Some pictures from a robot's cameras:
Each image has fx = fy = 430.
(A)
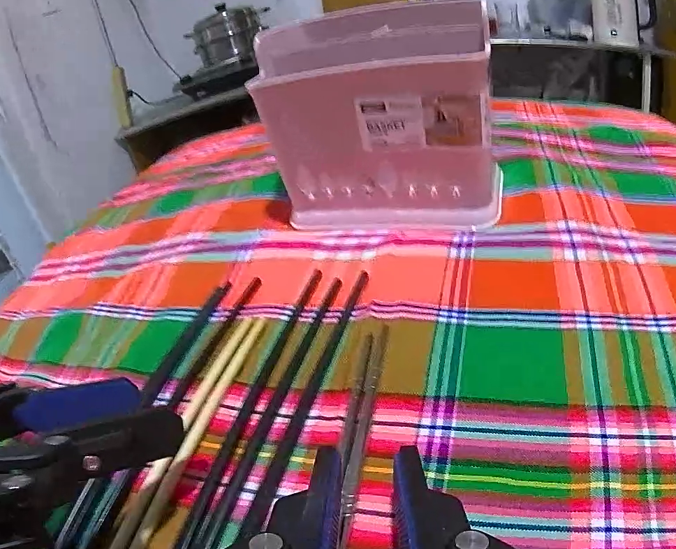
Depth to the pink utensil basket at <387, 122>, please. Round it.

0.24 meters

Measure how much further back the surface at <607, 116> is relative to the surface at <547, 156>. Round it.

0.12 meters

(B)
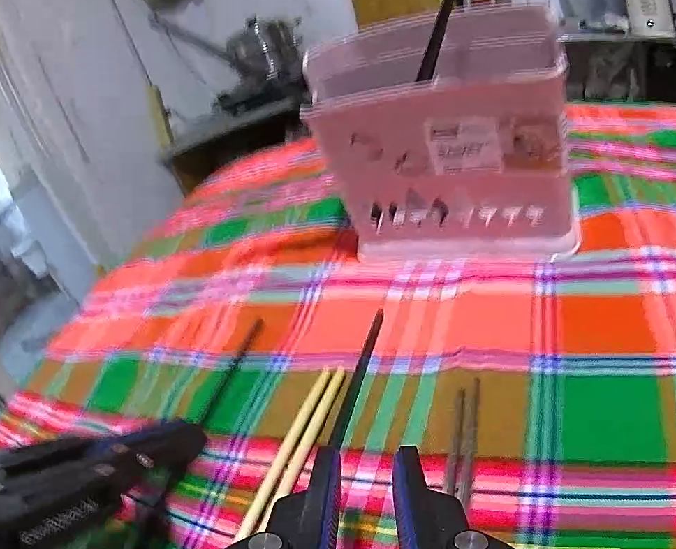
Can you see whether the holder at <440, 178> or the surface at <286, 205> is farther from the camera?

the surface at <286, 205>

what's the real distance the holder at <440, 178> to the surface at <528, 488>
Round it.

0.17 meters

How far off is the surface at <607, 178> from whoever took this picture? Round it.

0.27 meters

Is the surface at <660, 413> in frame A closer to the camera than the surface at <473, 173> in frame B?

yes

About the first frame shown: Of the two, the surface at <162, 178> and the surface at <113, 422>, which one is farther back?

the surface at <162, 178>

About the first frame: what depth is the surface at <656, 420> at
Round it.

0.12 meters

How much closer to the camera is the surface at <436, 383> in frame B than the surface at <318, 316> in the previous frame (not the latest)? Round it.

0.04 meters

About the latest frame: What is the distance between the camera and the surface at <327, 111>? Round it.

0.23 meters

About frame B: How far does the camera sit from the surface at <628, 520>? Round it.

0.10 meters

